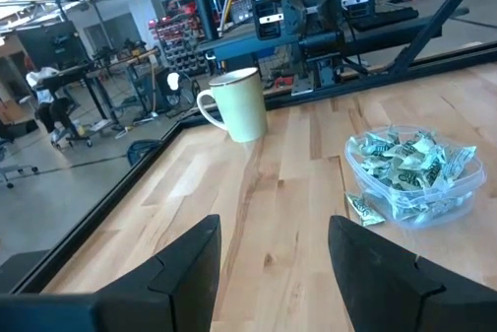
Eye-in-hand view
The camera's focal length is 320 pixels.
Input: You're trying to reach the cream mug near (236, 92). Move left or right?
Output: left
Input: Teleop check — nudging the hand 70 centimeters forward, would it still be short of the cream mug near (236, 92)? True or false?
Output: false
